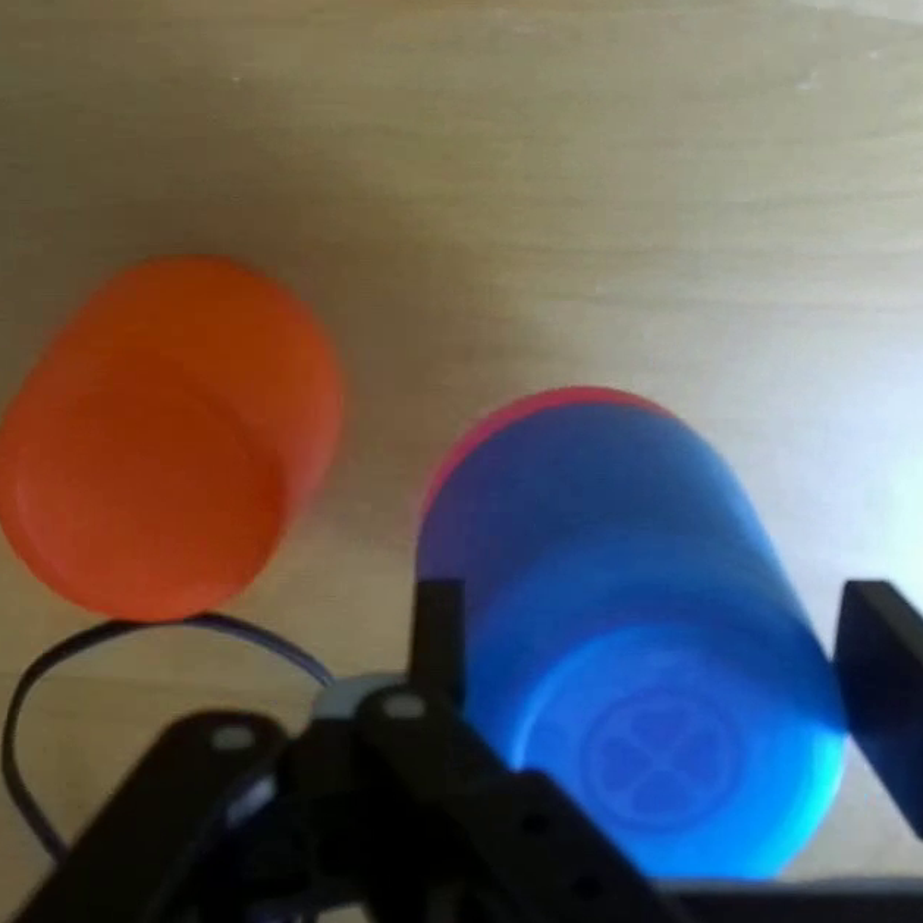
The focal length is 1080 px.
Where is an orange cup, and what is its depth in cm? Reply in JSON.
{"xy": [165, 448], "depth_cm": 20.0}
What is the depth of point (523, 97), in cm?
26.5
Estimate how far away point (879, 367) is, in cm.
29.7
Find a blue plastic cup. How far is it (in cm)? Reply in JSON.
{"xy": [653, 690], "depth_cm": 15.1}
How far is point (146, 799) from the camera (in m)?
0.105
